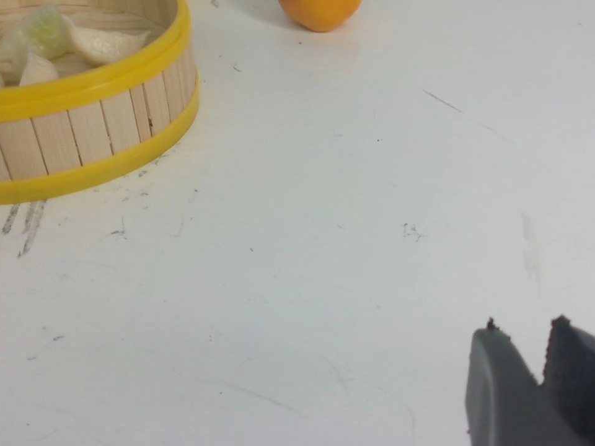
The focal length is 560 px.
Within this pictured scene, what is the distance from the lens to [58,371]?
243 mm

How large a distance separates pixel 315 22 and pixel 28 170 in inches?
11.33

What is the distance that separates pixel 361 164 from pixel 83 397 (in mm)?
212

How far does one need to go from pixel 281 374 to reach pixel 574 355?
16.5 centimetres

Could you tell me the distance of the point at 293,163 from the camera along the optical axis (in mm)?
360

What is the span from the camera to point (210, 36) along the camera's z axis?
0.493m

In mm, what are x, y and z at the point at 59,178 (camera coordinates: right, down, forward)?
(-134, -25, 321)

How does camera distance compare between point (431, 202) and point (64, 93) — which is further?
point (431, 202)

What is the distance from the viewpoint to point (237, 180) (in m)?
0.345

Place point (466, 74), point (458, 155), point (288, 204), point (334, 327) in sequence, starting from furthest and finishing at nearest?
point (466, 74) > point (458, 155) > point (288, 204) > point (334, 327)

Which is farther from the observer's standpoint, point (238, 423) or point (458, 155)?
point (458, 155)

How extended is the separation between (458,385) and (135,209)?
0.646ft

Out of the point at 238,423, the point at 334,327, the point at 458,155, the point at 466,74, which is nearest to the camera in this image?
the point at 238,423

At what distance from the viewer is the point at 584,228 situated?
1.055ft

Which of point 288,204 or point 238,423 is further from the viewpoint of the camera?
point 288,204

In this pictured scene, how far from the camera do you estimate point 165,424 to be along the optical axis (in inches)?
8.88

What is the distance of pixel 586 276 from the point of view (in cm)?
29.3

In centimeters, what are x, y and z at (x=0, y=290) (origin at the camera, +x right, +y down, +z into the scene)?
(-14.3, 3.3, 27.5)

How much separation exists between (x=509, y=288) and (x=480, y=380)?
209mm

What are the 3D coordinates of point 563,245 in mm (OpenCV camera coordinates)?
(147, 13, 310)

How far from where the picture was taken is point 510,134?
0.392 meters

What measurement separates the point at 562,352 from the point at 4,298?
0.255 m

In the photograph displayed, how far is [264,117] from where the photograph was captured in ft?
1.311
